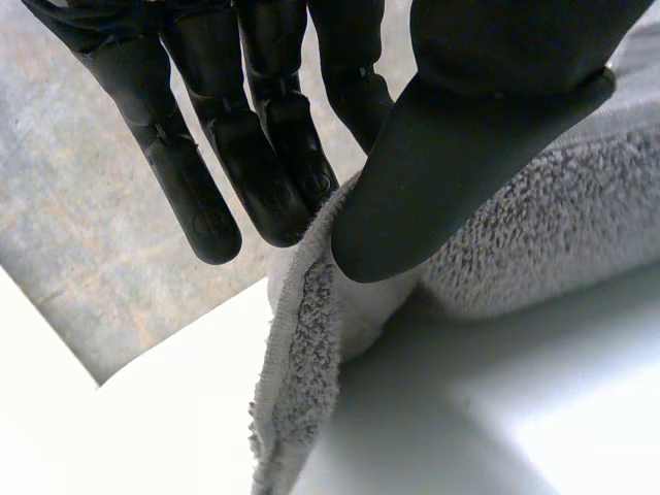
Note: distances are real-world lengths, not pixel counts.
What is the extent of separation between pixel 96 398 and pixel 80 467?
0.636 ft

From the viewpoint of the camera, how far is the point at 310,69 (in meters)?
0.59

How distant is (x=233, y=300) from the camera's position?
22.90 inches

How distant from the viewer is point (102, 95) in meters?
0.53

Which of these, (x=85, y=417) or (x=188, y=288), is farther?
(x=188, y=288)

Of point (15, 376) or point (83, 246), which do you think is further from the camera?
point (83, 246)

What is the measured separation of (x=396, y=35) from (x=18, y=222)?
1.954 feet

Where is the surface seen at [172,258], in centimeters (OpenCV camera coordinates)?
(-22.7, 1.1, 57.9)

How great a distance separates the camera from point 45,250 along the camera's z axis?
538 millimetres

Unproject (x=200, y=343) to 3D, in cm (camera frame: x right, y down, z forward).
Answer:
(-15.1, 10.8, 46.9)

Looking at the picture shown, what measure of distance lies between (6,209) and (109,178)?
132 mm

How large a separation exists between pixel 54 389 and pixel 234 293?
0.808 ft

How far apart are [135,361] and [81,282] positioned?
0.434ft

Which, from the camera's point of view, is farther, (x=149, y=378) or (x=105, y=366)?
(x=105, y=366)

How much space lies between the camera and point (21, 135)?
514mm

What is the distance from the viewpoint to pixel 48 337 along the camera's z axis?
52.1 cm

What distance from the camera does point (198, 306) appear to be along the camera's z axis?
0.59 meters

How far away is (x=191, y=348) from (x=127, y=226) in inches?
8.13

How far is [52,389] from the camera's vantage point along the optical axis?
0.47 meters

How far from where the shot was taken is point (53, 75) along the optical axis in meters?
0.51

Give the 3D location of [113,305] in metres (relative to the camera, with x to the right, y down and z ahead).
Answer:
(-0.306, 0.077, 0.568)
